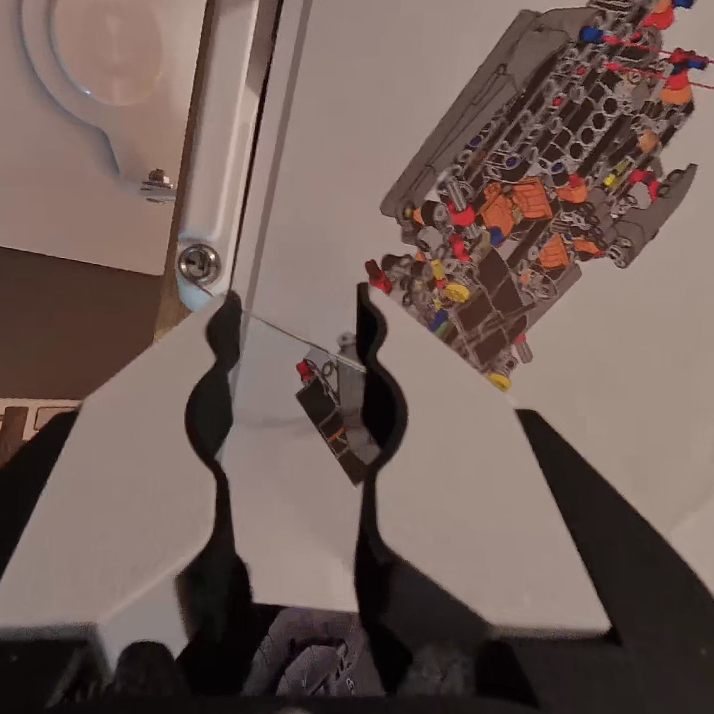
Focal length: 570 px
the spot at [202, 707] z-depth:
5.1 cm.
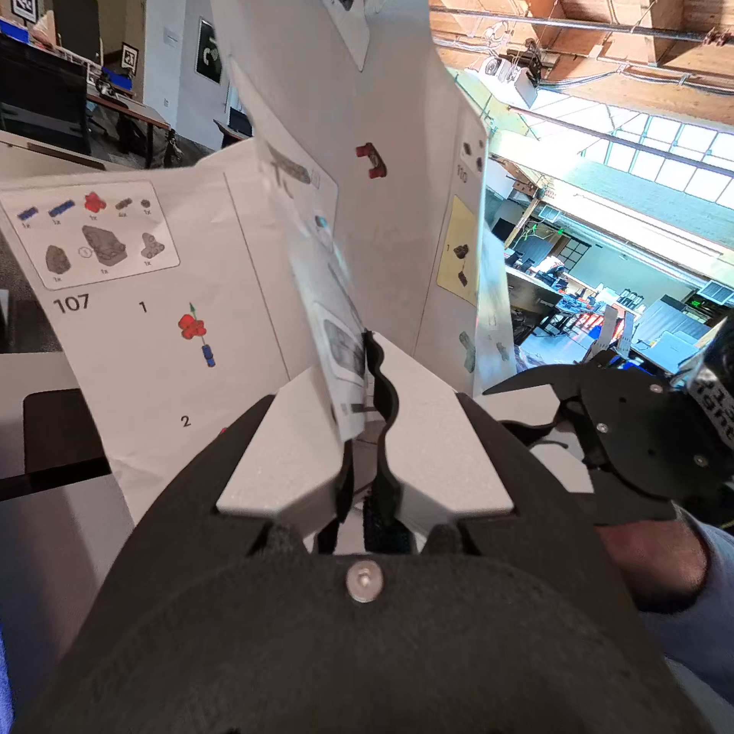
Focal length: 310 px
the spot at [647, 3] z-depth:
250.3 cm.
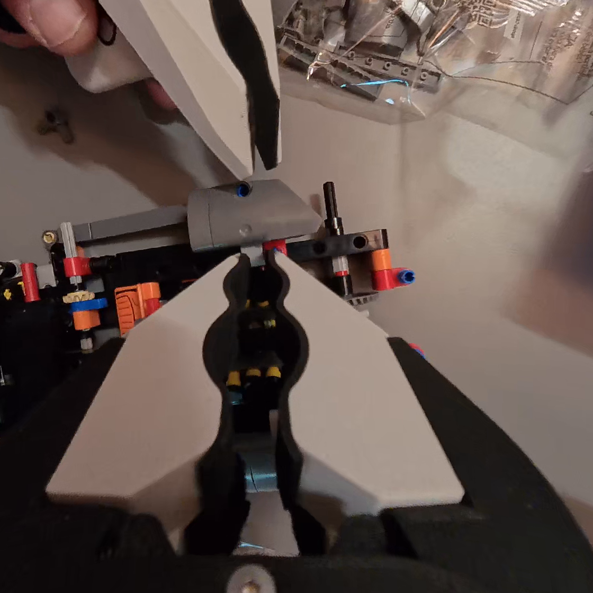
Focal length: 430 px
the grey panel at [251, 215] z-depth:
14.6 cm.
